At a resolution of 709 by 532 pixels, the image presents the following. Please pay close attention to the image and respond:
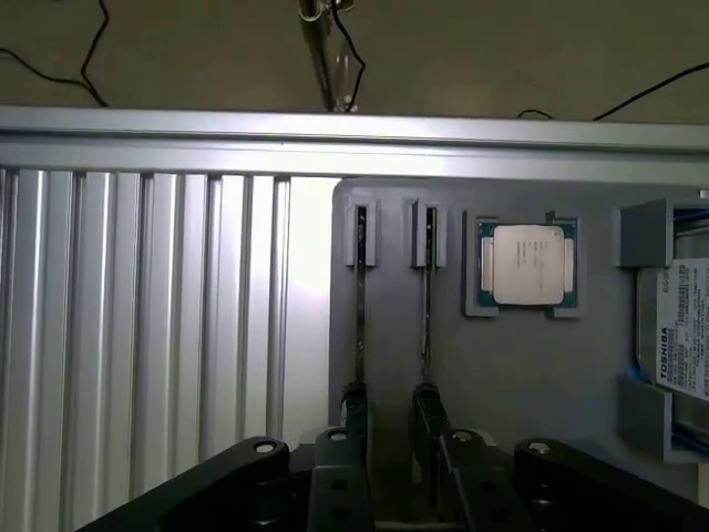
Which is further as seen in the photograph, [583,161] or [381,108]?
[381,108]

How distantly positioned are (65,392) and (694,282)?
1.092 feet

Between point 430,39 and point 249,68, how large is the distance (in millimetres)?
458

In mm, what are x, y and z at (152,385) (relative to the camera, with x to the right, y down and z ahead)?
(-117, 66, 252)

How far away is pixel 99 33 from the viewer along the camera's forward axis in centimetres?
108.6

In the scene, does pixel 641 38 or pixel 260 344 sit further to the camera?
pixel 641 38

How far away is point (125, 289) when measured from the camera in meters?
0.25

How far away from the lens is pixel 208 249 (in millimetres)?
256

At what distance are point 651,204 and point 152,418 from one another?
0.959 feet

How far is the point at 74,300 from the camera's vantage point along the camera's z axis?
254 mm

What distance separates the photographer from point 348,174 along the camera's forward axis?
25.1 centimetres

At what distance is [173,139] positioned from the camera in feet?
0.84

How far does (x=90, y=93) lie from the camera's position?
1.08 metres

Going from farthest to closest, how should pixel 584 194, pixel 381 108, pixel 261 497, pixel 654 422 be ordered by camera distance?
1. pixel 381 108
2. pixel 584 194
3. pixel 654 422
4. pixel 261 497

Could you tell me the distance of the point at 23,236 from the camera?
0.25 m

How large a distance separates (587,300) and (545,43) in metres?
1.09

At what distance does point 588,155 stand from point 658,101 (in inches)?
43.67

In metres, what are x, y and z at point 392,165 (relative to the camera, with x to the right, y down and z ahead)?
(0.022, -0.060, 0.250)

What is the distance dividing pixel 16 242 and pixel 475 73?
42.59 inches

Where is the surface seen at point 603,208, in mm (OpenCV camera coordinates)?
(140, -35, 243)

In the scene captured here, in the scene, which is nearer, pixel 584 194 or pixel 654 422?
pixel 654 422

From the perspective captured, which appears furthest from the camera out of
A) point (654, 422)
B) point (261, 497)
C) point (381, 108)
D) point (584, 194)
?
point (381, 108)

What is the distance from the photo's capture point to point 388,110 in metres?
1.08
